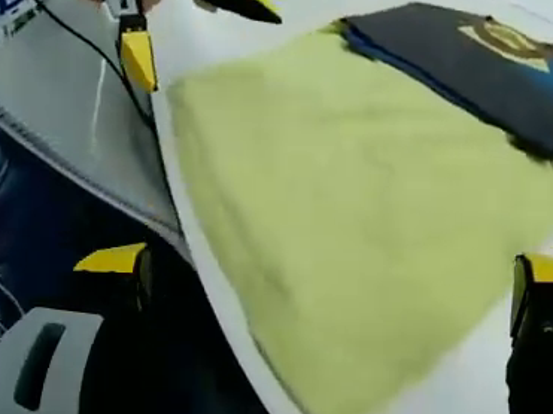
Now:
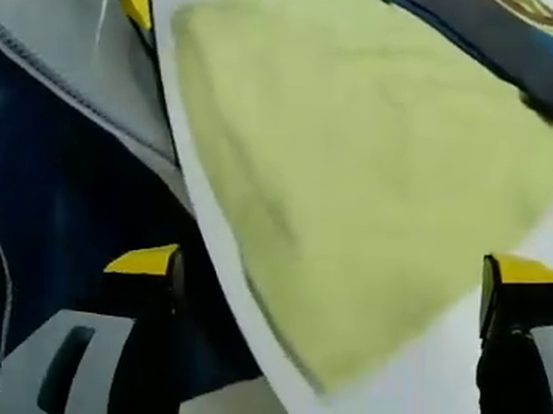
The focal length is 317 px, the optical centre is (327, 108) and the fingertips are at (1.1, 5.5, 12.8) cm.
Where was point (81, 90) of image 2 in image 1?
[85, 170]
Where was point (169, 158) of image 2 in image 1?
[173, 228]
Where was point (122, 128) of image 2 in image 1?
[128, 204]
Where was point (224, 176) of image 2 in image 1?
[224, 240]
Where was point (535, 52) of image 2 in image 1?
[520, 89]
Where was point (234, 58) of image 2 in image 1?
[229, 129]
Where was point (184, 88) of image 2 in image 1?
[182, 160]
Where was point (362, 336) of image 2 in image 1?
[364, 385]
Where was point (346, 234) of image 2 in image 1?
[342, 293]
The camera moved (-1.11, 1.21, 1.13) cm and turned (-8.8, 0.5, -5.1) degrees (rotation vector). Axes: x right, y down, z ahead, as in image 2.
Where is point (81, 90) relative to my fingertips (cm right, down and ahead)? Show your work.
In image 1: (85, 170)
Lens distortion: too large to triangulate
Depth: about 14.8 cm
Right of the camera: about -14.9 cm
Down from the camera: about -1.1 cm
From the fingertips = (right, down, depth) - fingertips = (-14.9, -1.1, 14.8) - (1.1, 5.5, 12.8) = (-16.0, -6.6, 2.0) cm
Would closing now pinch that exact spot? no
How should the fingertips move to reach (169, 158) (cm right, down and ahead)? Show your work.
In image 1: (173, 228)
Lens distortion: too large to triangulate
Depth: about 20.5 cm
Right of the camera: about -11.4 cm
Down from the camera: about 3.6 cm
From the fingertips = (right, down, depth) - fingertips = (-11.4, 3.6, 20.5) - (1.1, 5.5, 12.8) = (-12.5, -1.9, 7.7) cm
Would closing now pinch that exact spot? no
